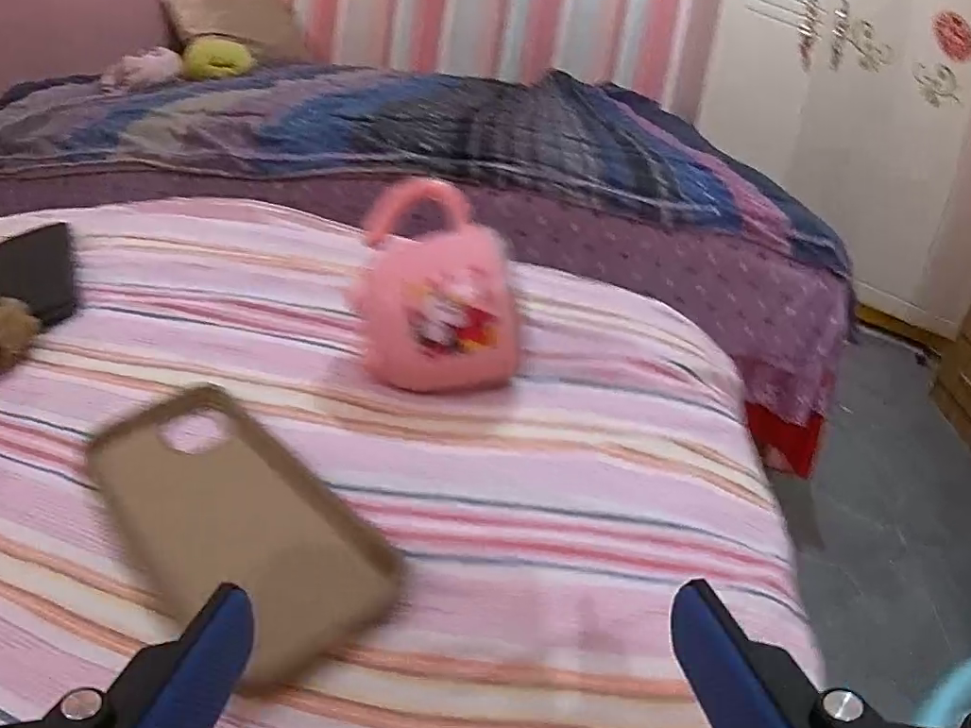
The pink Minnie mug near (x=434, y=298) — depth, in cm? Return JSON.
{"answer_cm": 24.9}

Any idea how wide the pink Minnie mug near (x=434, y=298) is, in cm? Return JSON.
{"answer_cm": 7.3}

